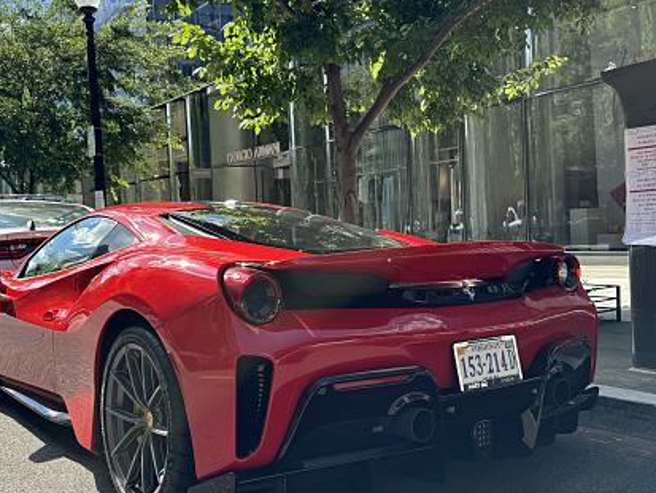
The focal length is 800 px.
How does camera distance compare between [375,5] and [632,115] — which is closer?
[632,115]

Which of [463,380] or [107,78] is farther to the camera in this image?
[107,78]

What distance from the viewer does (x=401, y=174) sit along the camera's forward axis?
21936 millimetres

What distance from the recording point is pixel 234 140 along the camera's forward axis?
30.7m

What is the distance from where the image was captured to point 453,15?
24.9 feet

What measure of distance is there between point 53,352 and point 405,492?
197cm

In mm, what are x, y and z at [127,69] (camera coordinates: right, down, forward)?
(-3800, -3365, 14891)

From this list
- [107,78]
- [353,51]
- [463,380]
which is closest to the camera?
[463,380]

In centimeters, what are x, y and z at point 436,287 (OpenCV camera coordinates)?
(44, 17, 329)

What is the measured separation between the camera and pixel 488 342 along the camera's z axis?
3310 mm

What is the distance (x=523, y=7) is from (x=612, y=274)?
820 centimetres

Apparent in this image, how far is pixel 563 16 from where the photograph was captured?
8.19 metres

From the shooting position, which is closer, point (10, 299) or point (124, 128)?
point (10, 299)

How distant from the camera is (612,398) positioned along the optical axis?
4900 mm

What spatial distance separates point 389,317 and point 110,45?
12.8 metres

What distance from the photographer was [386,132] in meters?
22.1

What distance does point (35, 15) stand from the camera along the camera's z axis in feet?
49.1

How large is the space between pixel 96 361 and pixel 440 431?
1652 millimetres

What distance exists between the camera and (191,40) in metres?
9.25

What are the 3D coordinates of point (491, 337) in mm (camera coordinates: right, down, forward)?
(668, 375, 3323)

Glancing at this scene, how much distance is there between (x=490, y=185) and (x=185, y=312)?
16886 mm

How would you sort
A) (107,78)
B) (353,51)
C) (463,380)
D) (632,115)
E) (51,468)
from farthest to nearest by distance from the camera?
(107,78) → (353,51) → (632,115) → (51,468) → (463,380)

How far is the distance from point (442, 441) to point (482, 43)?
6.06 meters
